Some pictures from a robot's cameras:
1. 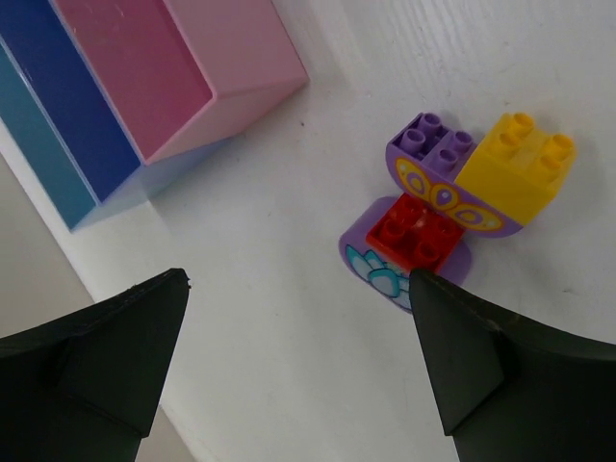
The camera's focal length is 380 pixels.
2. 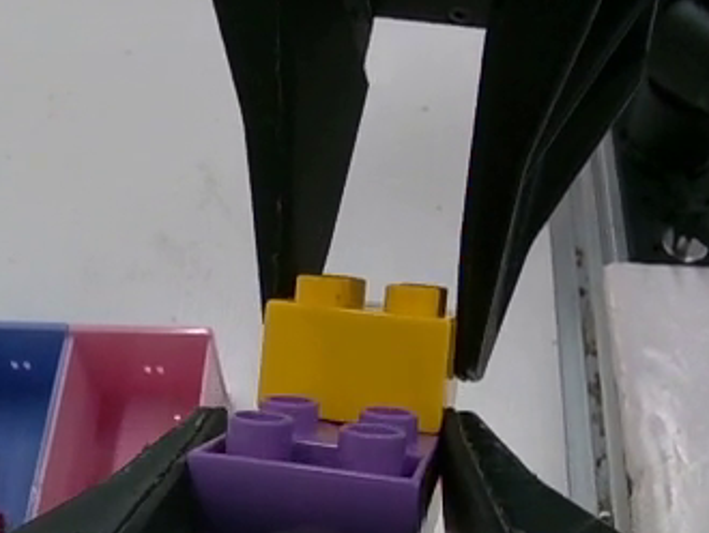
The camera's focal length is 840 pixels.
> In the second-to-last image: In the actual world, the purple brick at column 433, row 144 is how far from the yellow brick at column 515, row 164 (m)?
0.041
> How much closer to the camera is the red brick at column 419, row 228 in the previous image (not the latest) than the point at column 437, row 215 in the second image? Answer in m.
0.408
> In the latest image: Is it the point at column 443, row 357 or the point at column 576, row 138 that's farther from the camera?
point at column 576, row 138
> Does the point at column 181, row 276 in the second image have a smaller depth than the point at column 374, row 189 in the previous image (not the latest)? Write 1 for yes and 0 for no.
0
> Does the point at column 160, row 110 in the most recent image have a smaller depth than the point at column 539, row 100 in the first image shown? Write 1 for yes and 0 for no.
0
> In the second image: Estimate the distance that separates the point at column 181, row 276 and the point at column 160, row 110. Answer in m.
0.144
